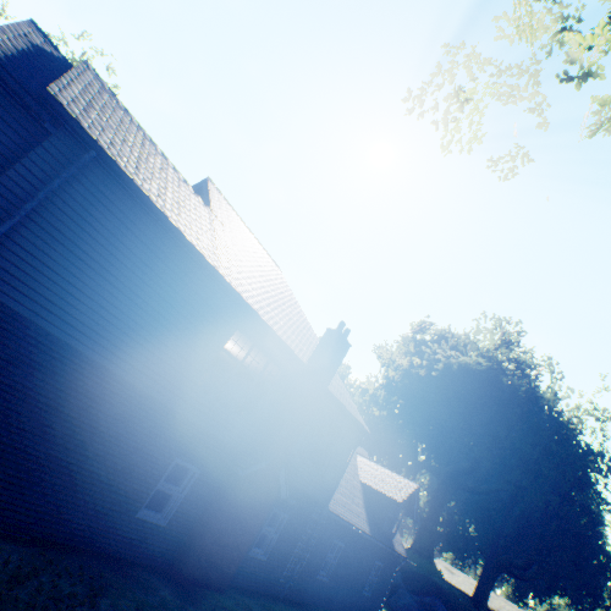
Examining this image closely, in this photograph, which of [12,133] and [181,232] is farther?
[181,232]

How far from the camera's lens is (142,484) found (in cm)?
1016

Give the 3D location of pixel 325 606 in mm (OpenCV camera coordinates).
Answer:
(915, 13232, 17463)

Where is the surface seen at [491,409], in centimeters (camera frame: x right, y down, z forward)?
(1878, 1050, 3891)

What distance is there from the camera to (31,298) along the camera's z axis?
25.6ft

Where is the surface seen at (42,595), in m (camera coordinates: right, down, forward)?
(-4.40, 4.86, 6.83)

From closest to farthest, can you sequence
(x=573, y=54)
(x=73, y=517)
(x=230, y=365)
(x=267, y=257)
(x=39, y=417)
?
1. (x=573, y=54)
2. (x=39, y=417)
3. (x=73, y=517)
4. (x=267, y=257)
5. (x=230, y=365)

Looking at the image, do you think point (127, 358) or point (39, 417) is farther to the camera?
point (127, 358)

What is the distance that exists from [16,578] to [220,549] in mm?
5983

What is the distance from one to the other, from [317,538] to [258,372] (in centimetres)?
726

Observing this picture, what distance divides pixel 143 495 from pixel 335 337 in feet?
24.4

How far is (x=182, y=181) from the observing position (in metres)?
12.1

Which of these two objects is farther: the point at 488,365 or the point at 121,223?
the point at 488,365

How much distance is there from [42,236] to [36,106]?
2.34m

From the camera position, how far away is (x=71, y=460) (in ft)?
29.0

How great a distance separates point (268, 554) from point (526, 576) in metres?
57.5

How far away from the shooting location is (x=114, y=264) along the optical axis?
8.80m

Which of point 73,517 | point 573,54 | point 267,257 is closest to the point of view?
point 573,54

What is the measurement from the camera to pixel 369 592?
20.5 metres

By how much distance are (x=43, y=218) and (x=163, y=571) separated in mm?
9491

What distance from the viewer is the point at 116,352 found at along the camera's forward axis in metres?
9.15

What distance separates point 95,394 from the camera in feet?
29.5

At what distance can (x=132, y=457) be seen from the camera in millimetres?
9852
